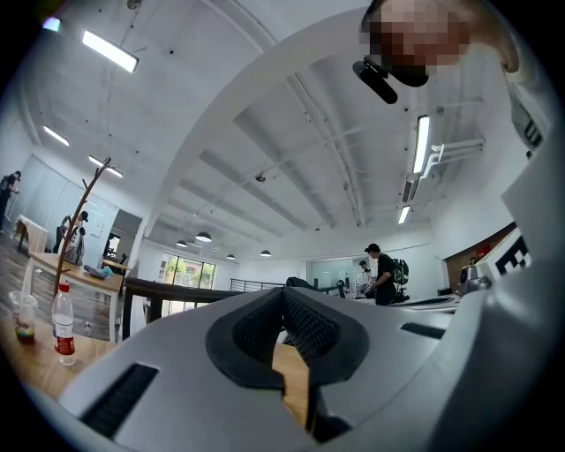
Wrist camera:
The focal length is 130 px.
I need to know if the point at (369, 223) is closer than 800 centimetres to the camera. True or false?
true
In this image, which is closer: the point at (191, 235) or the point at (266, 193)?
the point at (266, 193)
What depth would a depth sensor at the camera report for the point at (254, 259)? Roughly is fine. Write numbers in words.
six hundred eighty-seven centimetres
